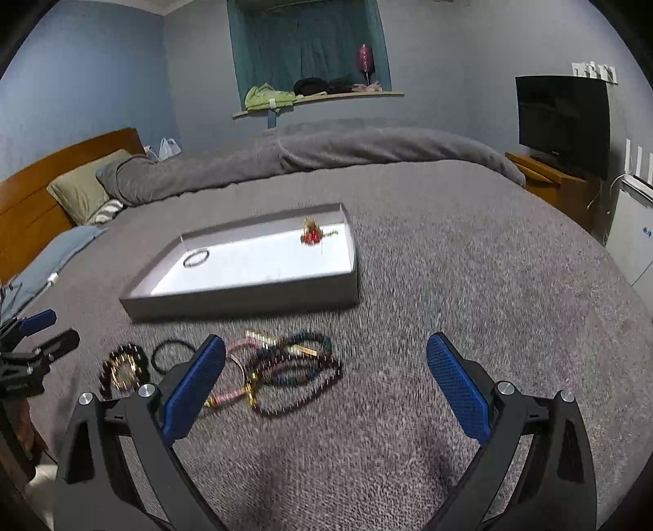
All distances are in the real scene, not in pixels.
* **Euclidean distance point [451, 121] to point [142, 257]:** 260.2 cm
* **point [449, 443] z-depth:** 12.1 cm
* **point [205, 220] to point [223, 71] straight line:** 225.8 cm
